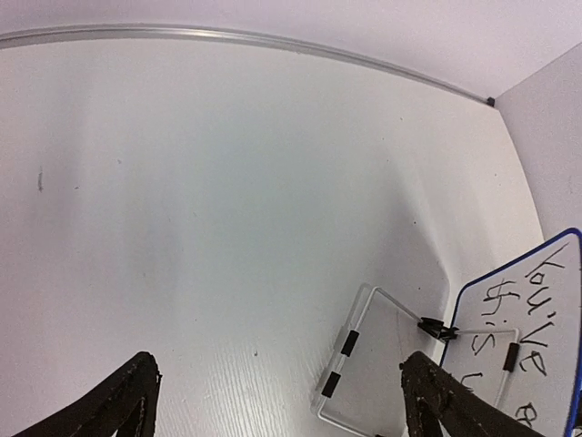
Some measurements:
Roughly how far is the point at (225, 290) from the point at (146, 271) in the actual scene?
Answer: approximately 74 millimetres
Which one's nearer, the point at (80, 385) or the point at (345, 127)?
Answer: the point at (80, 385)
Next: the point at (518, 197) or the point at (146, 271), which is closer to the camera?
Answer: the point at (146, 271)
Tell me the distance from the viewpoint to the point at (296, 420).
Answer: approximately 261 millimetres
